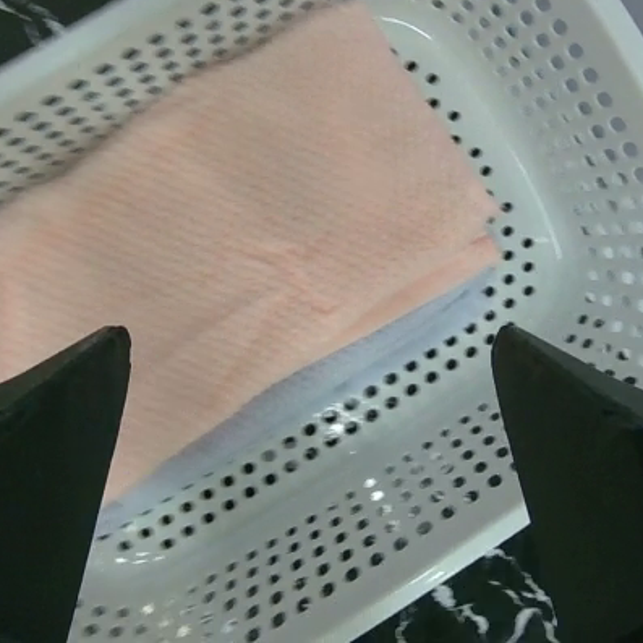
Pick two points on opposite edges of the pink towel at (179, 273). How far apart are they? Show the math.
Actual size: about 12.6 cm
Edge pixels: (101, 148), (255, 396)
Apparent size = sqrt((255 - 101)^2 + (396 - 148)^2) = 292 px
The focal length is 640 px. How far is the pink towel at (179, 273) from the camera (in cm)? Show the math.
Distance from the camera = focal length * actual size / apparent size = 640 * 12.6 / 292 = 27.6 cm
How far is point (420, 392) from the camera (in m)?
0.319
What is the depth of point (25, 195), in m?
0.272
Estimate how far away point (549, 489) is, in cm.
11.5
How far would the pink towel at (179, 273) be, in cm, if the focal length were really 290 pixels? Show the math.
Distance from the camera = focal length * actual size / apparent size = 290 * 12.6 / 292 = 12.5 cm
